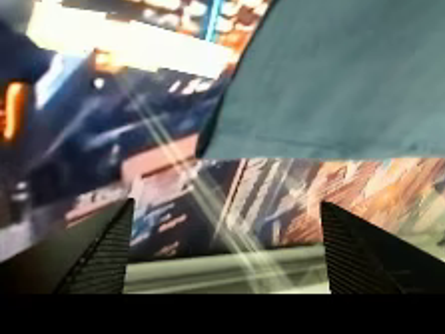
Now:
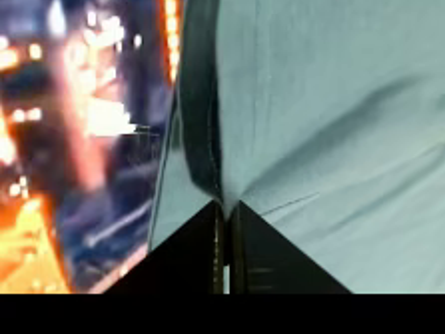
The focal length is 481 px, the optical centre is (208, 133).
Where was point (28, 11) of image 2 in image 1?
out of view
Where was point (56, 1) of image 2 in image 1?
out of view
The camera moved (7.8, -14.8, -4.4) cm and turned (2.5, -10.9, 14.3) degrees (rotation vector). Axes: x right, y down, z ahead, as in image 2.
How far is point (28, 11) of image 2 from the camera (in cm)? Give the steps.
Match in image 1: out of view, so can't triangulate
Depth ≈ 14.4 cm
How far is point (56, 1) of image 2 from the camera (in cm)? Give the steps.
Match in image 1: out of view, so can't triangulate
Depth ≈ 14.7 cm
